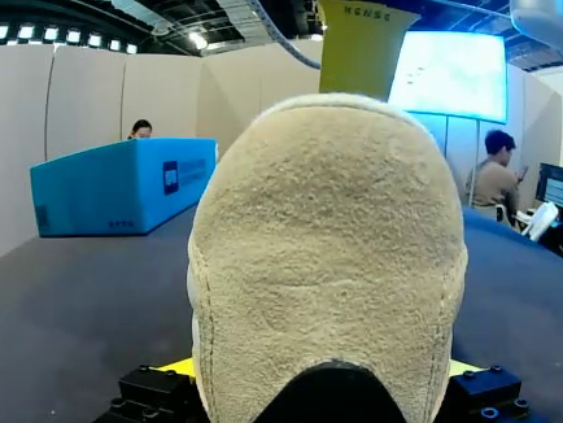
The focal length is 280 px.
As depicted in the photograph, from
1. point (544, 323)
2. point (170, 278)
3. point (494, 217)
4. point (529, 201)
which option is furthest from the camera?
point (529, 201)

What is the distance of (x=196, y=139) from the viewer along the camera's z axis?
56.9 cm

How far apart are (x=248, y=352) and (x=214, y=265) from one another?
0.022 metres

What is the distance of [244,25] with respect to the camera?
4.185 metres

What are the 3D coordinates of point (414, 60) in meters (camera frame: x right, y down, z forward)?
(0.884, -1.126, 1.585)

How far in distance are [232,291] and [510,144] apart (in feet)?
6.826

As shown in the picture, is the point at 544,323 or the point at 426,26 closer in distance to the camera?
the point at 544,323

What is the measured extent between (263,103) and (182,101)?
83.8 cm

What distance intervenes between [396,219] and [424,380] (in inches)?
1.71

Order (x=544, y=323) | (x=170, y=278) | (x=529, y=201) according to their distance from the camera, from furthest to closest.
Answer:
(x=529, y=201), (x=170, y=278), (x=544, y=323)

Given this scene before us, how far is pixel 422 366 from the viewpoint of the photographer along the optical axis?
54 mm

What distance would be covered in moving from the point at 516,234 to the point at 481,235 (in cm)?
10.7

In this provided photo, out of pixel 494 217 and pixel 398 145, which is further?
pixel 494 217

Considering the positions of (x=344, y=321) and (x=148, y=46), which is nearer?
(x=344, y=321)

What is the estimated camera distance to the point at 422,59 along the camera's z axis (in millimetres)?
1543

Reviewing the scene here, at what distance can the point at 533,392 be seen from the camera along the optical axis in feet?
0.253

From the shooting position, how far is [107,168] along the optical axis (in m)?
0.349

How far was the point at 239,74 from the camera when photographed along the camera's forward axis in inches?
95.38

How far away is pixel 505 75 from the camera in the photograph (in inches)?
46.36

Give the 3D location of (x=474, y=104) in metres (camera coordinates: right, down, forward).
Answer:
(1.215, -0.767, 1.385)

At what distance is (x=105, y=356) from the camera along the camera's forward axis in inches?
5.28

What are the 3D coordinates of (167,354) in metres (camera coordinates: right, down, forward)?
(-0.074, 0.084, 0.143)

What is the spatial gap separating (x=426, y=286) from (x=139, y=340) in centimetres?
17.7
